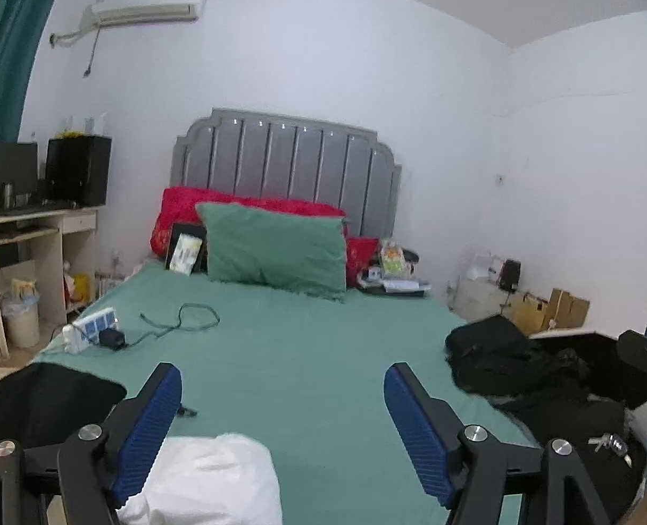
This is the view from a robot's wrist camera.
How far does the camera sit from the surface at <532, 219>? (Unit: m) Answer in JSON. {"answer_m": 2.200}
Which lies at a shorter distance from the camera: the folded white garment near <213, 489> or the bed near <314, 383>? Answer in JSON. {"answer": "folded white garment"}
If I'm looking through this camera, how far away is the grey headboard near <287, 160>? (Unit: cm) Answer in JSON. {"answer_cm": 197.0}
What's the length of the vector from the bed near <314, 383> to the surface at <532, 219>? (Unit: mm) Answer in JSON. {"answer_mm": 2304}
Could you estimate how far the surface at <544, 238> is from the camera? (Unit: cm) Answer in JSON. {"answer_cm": 207.4}
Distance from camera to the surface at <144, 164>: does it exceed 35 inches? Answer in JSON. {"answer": true}
